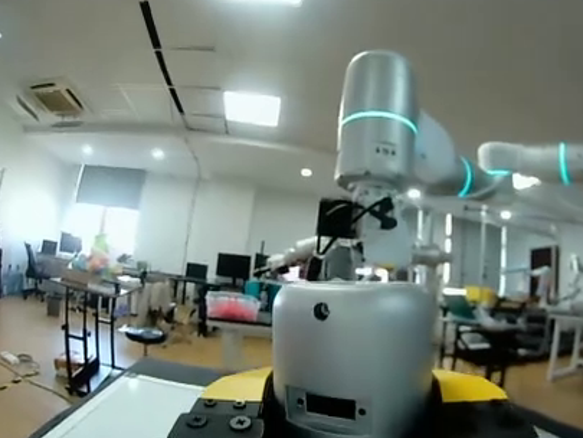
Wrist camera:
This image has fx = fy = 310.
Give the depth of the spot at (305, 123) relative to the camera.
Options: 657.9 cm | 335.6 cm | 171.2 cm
335.6 cm
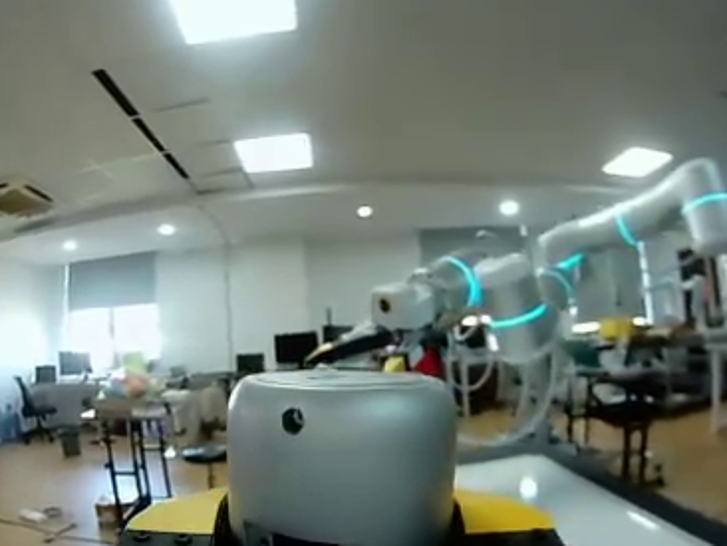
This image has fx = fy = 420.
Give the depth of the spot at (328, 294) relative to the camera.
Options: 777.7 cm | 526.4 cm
526.4 cm
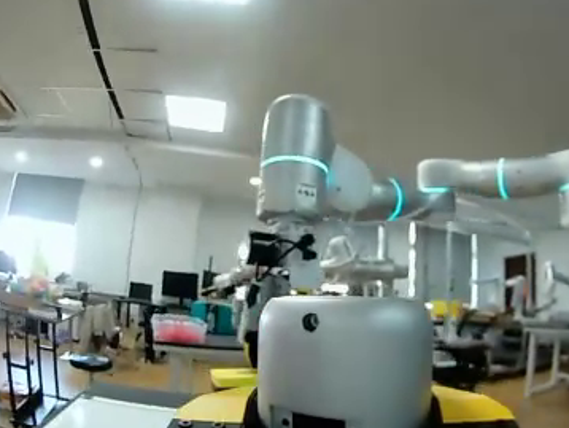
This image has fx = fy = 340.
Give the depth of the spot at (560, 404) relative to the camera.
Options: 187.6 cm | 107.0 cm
187.6 cm
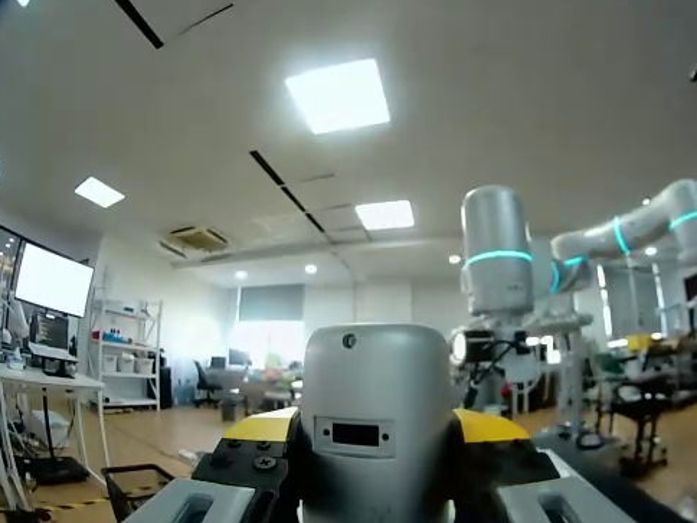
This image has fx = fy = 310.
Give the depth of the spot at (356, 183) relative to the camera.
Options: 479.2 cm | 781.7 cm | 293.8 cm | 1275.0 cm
293.8 cm
